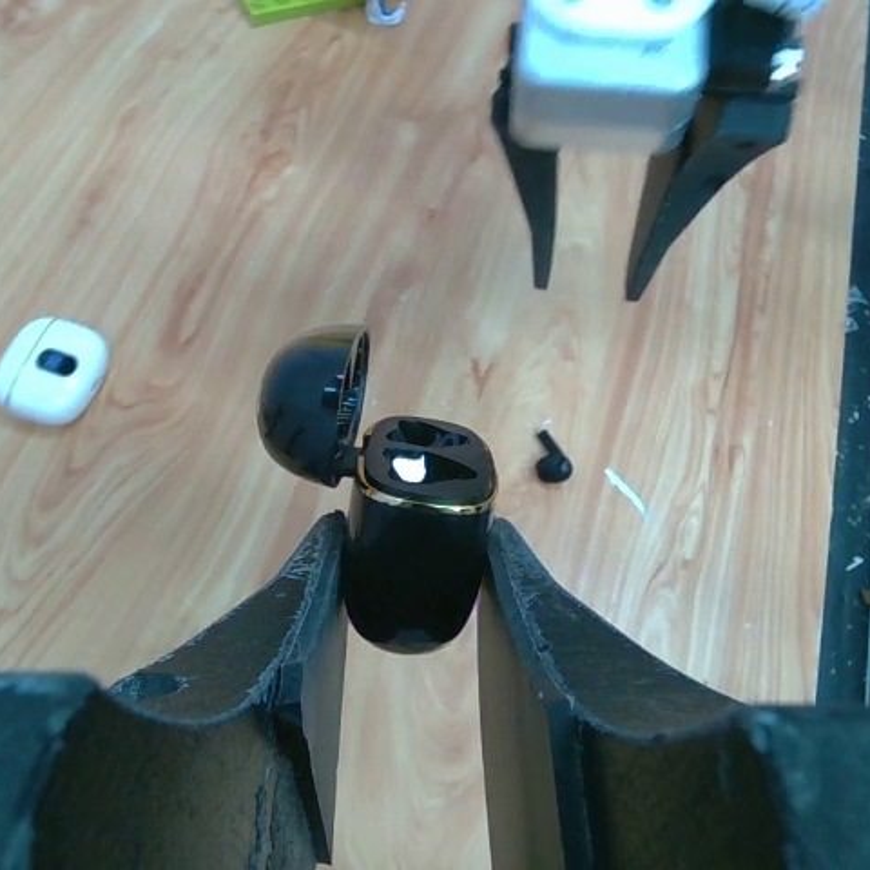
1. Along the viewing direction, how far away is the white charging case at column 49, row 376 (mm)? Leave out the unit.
368
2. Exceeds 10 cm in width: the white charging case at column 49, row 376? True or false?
False.
